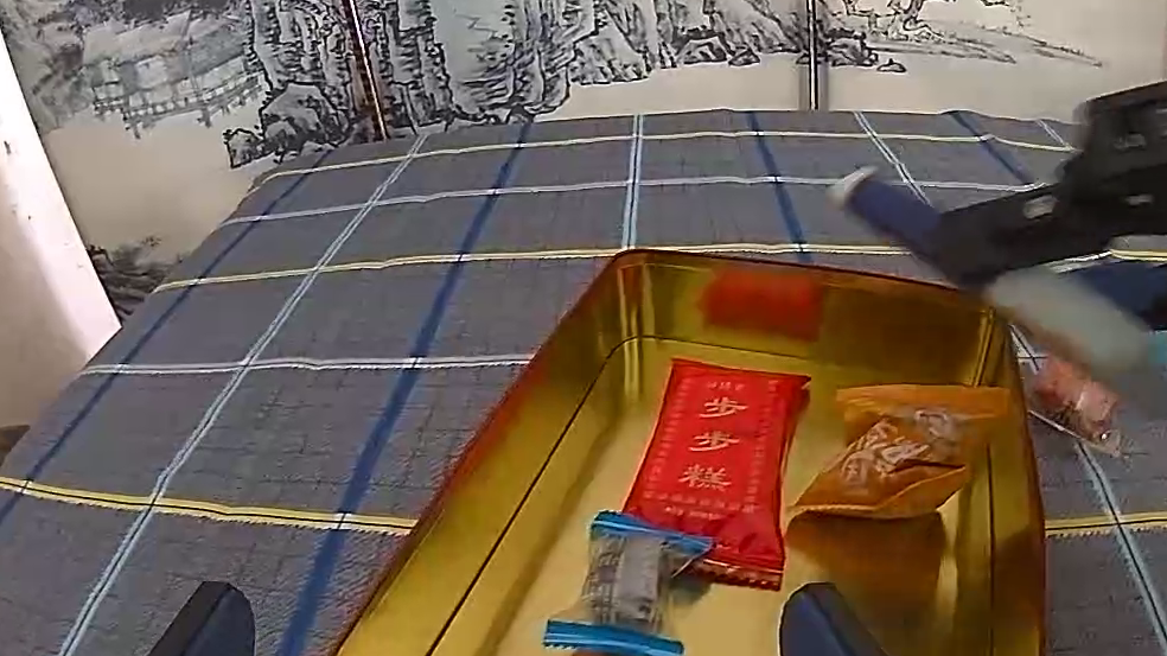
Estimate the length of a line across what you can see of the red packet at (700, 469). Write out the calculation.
Real span ~ 5.1 cm
Opposite edges: (642, 461), (781, 481)
Apparent span = sqrt((781 - 642)**2 + (481 - 461)**2) = 140 px
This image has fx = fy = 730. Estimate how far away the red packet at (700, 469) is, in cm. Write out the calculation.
Depth = focal length * real span / apparent span = 730 * 5.1 / 140 = 26.6 cm
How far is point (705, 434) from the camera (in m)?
0.27
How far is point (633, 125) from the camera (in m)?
0.62
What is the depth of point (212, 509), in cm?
30.0
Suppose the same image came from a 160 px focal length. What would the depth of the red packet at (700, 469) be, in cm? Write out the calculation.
Depth = focal length * real span / apparent span = 160 * 5.1 / 140 = 5.8 cm
